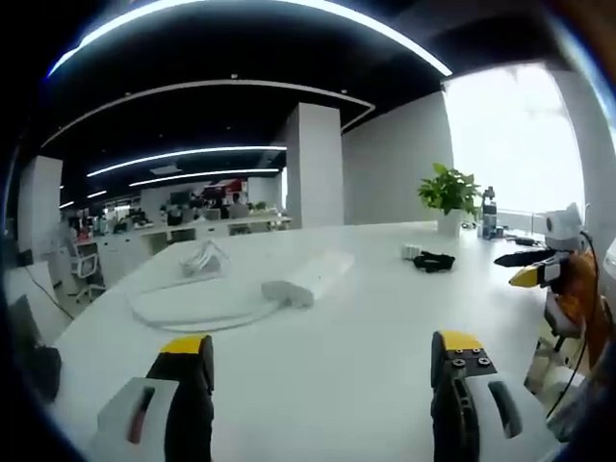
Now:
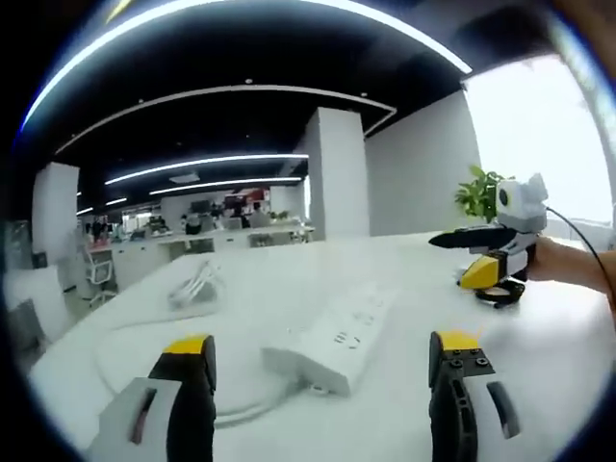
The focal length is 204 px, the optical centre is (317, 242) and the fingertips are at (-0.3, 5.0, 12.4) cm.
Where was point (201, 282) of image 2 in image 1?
[208, 255]
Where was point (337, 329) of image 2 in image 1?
[310, 272]
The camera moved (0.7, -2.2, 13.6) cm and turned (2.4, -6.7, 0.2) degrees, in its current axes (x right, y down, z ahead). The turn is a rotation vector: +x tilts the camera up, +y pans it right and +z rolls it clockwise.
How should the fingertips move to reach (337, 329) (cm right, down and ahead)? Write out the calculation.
In image 1: (310, 272)
Lens distortion: too large to triangulate
Depth ≈ 19.0 cm
Right of the camera ≈ 2.0 cm
Down from the camera ≈ 8.7 cm
Offset = (right, down, depth) - fingertips = (2.0, 8.7, 19.0) - (-0.3, 5.0, 12.4) = (2.3, 3.7, 6.6) cm
Would the fingertips close on that exact spot? no
